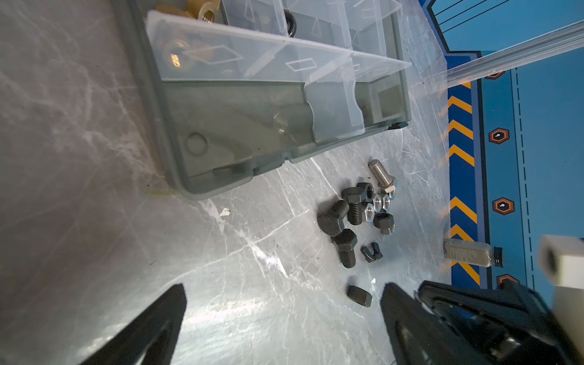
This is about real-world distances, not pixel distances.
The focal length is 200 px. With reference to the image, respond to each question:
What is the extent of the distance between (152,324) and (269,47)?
0.14 meters

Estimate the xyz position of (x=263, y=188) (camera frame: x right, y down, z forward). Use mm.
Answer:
(-18, 8, 176)

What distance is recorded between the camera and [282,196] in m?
0.19

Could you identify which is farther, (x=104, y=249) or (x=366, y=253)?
(x=366, y=253)

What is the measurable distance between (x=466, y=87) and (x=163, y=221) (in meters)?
0.94

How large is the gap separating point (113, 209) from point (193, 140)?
0.189ft

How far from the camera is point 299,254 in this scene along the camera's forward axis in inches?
7.87

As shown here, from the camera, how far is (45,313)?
0.308ft

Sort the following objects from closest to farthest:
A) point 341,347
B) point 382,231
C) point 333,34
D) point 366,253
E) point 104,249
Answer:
point 104,249
point 333,34
point 341,347
point 366,253
point 382,231

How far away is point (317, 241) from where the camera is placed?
21.7 centimetres

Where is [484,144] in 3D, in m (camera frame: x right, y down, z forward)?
(0.622, -0.100, 0.631)

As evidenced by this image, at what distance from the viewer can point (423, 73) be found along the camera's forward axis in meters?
0.49

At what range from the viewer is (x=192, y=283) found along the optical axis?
0.14 m

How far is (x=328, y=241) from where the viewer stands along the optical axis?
0.23m

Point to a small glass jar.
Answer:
[467, 255]

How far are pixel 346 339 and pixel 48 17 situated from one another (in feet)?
1.14

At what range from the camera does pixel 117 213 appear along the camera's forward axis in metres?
0.11

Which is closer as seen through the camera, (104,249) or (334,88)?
(104,249)
